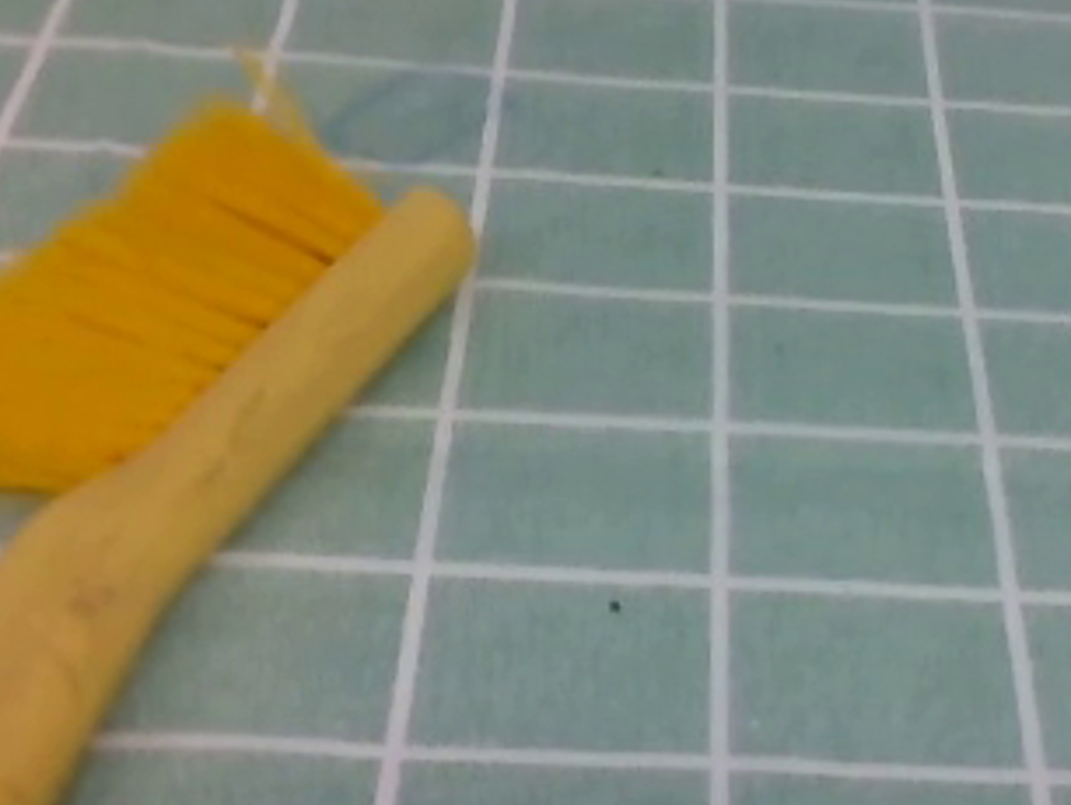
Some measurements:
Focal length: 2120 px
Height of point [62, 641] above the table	0.018 m
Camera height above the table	0.235 m
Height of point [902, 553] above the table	0.000 m
